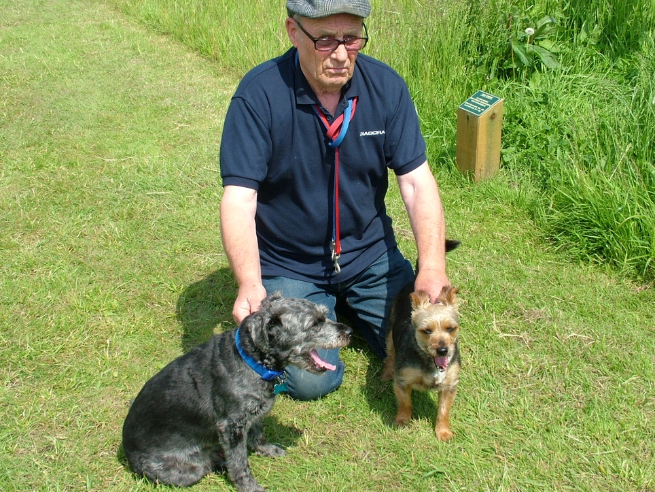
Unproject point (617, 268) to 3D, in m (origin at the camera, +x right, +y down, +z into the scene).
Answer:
(2.32, 0.18, 5.15)

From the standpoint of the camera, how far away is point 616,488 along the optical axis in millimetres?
3470

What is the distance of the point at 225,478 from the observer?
3.60 meters

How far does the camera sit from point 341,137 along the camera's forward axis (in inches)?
152

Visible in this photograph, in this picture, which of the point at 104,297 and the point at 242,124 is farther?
the point at 104,297

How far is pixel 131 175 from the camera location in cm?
676

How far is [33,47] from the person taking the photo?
1018cm

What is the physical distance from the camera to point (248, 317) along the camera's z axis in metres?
3.28

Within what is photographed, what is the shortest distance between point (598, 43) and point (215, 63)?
5339 mm

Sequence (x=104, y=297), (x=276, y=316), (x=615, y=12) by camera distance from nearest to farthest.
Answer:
1. (x=276, y=316)
2. (x=104, y=297)
3. (x=615, y=12)

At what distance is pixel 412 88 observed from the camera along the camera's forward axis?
7.12 metres

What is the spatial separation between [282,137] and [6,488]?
2452 mm

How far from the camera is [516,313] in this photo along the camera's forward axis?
15.7ft

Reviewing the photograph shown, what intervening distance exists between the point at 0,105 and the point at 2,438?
592cm

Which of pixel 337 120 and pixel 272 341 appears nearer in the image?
pixel 272 341

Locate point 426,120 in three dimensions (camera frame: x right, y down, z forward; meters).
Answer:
(1.06, -1.34, 6.85)

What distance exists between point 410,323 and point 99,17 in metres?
9.96

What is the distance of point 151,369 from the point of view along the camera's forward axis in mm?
4333

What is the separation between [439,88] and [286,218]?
363 centimetres

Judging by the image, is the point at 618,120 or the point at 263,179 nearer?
the point at 263,179

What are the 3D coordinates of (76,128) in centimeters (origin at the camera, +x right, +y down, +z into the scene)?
(-303, -141, 776)

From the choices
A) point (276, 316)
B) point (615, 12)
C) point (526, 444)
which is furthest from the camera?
point (615, 12)

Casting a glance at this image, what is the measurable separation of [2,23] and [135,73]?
3.82 meters
